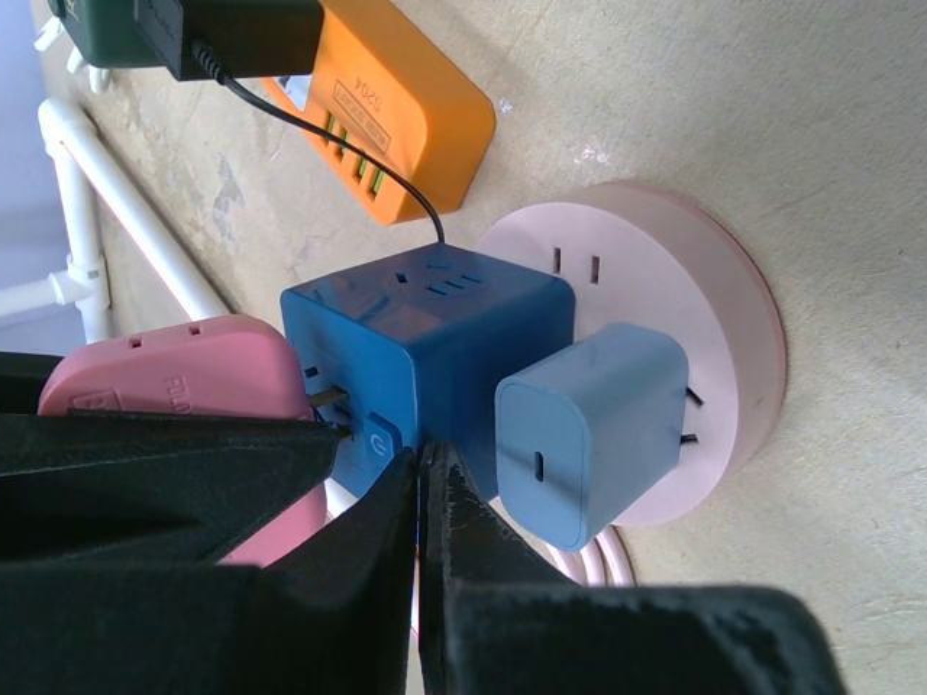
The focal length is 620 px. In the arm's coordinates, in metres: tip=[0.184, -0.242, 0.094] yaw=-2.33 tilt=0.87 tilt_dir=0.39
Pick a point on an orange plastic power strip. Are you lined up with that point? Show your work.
Orange plastic power strip: pixel (394, 100)
Where the gripper would land, going straight down: (476, 429)
Error right in the picture: about -0.080 m
Error up in the picture: about 0.066 m
Picture right, in the arm's axes = (cos(yaw), sin(yaw)) = (cos(-2.33), sin(-2.33)) = (-0.688, -0.725)
Picture up, in the arm's axes = (-sin(yaw), cos(yaw)) = (0.725, -0.688)
Move = error right * picture right + error up * picture up = -0.080 * (-0.688, -0.725) + 0.066 * (0.725, -0.688) = (0.103, 0.013) m
Goal = tip + move = (0.184, -0.242) + (0.103, 0.013) = (0.287, -0.229) m
Distance to move = sqrt(0.103^2 + 0.013^2) = 0.104 m
Lined up (within 0.02 m)? 0.104 >= 0.02, so no
